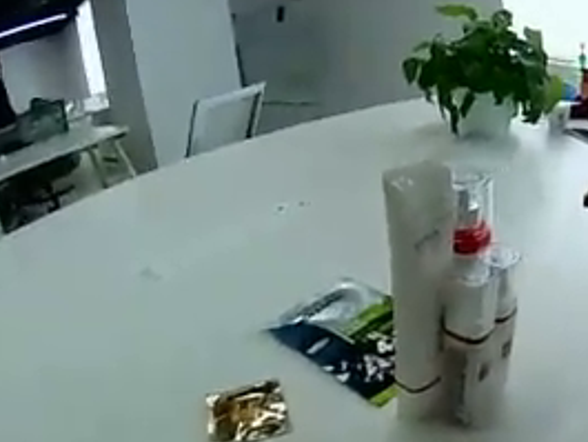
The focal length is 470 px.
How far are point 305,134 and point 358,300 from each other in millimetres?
896

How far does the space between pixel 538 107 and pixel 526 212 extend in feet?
1.696

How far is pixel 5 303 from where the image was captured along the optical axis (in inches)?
24.22

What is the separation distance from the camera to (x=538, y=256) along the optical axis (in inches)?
20.24

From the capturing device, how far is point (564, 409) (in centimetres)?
29.3

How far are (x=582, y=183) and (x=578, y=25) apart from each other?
181.6cm

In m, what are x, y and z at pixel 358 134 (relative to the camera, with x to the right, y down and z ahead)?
(0.168, -0.236, 1.238)

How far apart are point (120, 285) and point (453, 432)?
463mm

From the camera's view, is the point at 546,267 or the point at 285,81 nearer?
the point at 546,267

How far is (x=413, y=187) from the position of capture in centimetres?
25.3

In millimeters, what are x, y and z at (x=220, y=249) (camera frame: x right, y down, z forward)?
(-101, 38, 643)

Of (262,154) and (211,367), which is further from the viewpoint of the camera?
(262,154)

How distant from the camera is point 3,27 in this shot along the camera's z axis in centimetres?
462.9

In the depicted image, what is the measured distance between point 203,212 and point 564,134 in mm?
969

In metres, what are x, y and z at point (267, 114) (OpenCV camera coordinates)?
(-0.225, -0.902, 3.876)

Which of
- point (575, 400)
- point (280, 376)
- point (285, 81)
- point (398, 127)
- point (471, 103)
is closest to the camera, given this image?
point (575, 400)

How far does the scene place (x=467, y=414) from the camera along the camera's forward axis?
289 mm

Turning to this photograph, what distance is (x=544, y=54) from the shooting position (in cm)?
99.4

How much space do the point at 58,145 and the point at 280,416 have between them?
2.637 m

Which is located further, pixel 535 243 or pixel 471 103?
pixel 471 103

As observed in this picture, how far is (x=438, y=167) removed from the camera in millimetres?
265

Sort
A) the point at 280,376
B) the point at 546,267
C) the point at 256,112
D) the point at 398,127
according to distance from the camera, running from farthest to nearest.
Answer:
the point at 256,112 > the point at 398,127 > the point at 546,267 > the point at 280,376

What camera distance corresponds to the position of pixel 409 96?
2871mm
